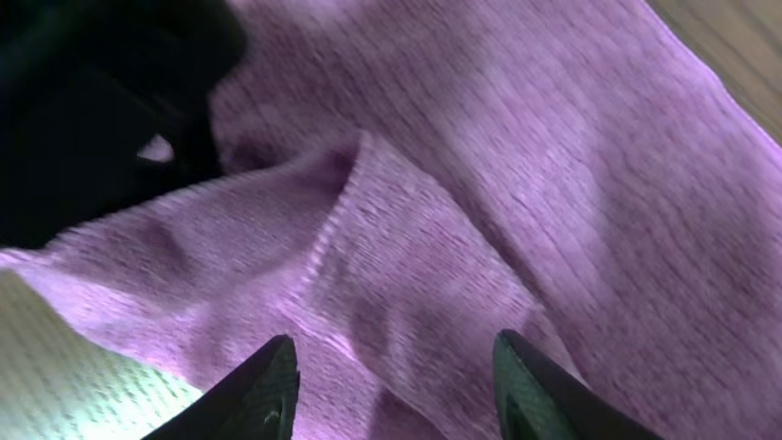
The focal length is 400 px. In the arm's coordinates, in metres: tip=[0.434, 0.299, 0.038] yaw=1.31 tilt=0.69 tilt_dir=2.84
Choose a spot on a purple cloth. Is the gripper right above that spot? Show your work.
Purple cloth: at (504, 165)
Where the gripper would land: (383, 353)
Offset right in the picture ≈ 0.046 m
Offset up in the picture ≈ 0.069 m
Picture right, in the arm's axes = (cos(yaw), sin(yaw)) = (cos(1.31), sin(1.31)) = (0.258, 0.966)
Picture up, in the arm's axes = (-sin(yaw), cos(yaw)) = (-0.966, 0.258)
Move = offset right * picture right + offset up * picture up = 0.046 * (0.258, 0.966) + 0.069 * (-0.966, 0.258) = (-0.055, 0.062) m
Target = tip + move = (0.434, 0.299) + (-0.055, 0.062) = (0.379, 0.361) m
Length of the move = sqrt((-0.055)^2 + 0.062^2) = 0.083 m
Lined up (within 0.02 m)? 0.083 >= 0.02, so no
